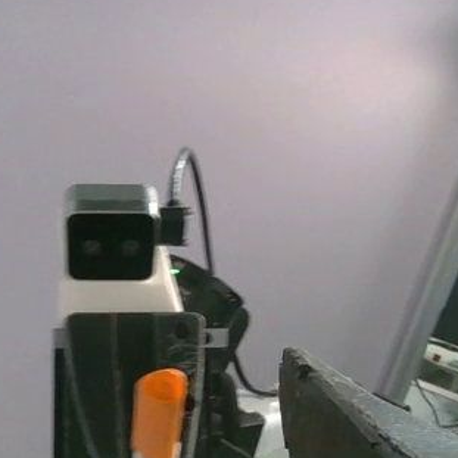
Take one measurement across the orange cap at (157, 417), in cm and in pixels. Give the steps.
Physical span ≈ 1.2 cm
Edges: (134, 414), (181, 420)
Apparent span = √((181 - 134)² + (420 - 414)²) = 47 px
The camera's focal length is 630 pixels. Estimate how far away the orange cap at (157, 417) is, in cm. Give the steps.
Depth = focal length × physical span / apparent span = 630 × 1.2 / 47 = 16.1 cm
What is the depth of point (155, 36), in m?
0.766
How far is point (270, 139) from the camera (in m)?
0.802
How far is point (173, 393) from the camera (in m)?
0.163
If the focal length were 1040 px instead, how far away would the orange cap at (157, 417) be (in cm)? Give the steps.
Depth = focal length × physical span / apparent span = 1040 × 1.2 / 47 = 26.6 cm
